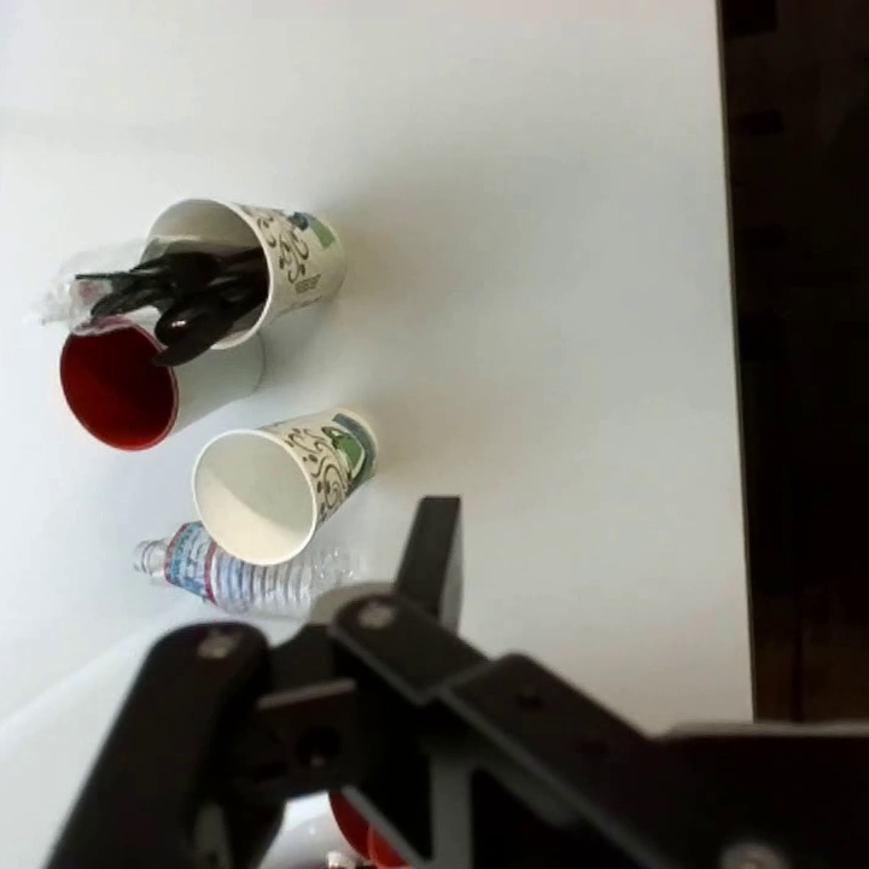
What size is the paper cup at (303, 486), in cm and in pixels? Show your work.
Physical span: about 11.3 cm
Edges: (197, 509), (373, 472)
Span in pixels = sqrt((373 - 197)^2 + (509 - 472)^2) = 180 px
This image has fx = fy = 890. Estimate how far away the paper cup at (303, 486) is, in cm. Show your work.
Distance = focal length * physical span / span in pixels = 890 * 11.3 / 180 = 55.9 cm
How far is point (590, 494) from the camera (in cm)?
59.5
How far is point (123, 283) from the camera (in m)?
0.463
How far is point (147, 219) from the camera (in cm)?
64.2
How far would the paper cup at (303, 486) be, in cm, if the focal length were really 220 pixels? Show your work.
Distance = focal length * physical span / span in pixels = 220 * 11.3 / 180 = 13.8 cm
